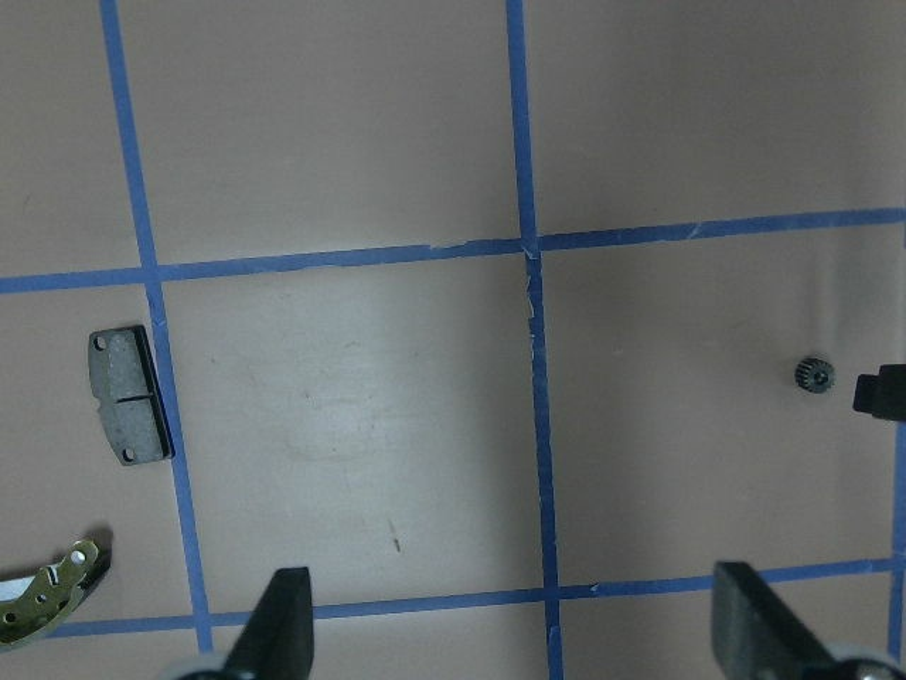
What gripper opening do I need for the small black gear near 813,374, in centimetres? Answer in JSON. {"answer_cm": 2.4}
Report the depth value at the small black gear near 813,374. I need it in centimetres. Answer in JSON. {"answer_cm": 42.6}
